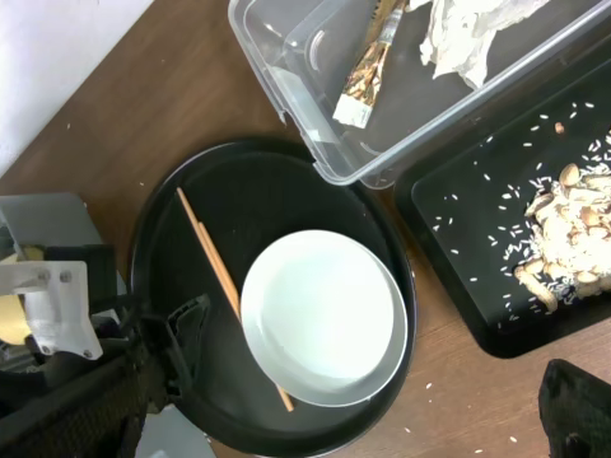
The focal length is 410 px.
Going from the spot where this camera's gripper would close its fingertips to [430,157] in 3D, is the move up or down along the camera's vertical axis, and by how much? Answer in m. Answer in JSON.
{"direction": "up", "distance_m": 0.102}

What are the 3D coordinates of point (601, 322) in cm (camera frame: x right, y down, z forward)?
(25.7, 8.1, 33.4)

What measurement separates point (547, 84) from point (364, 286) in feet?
0.82

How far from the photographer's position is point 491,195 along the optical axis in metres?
0.36

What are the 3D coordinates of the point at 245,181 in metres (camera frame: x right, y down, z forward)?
(-0.066, -0.053, 0.471)

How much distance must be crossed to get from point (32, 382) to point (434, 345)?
0.32 meters

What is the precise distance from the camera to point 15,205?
521mm

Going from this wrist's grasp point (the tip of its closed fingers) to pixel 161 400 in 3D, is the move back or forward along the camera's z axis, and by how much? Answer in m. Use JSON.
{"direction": "forward", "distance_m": 0.214}

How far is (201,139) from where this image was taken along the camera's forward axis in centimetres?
49.8

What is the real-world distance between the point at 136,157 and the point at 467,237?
0.41 m

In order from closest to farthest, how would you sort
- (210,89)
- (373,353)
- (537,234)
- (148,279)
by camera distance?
(537,234) < (373,353) < (210,89) < (148,279)

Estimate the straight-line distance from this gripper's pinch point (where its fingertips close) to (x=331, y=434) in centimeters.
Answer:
40.2

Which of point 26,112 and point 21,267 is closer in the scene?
point 21,267

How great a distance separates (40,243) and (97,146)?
14.3 cm

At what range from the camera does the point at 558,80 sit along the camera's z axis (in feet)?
1.09

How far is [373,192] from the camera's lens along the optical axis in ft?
1.30

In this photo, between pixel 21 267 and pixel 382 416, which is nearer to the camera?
pixel 21 267

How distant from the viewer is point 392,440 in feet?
1.41

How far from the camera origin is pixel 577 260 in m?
0.34

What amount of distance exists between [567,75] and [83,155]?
0.58 meters

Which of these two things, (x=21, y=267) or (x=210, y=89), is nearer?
(x=21, y=267)

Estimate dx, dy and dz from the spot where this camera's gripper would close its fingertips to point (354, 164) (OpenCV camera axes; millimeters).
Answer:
(38, -94, 283)

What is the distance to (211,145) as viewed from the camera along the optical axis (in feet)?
1.54

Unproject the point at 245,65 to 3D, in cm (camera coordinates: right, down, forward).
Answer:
(-6.6, -18.2, 46.5)

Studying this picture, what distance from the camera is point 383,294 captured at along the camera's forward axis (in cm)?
41.2

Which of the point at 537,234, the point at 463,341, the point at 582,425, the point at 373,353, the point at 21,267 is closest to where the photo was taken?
the point at 582,425

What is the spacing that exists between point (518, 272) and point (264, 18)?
12.81 inches
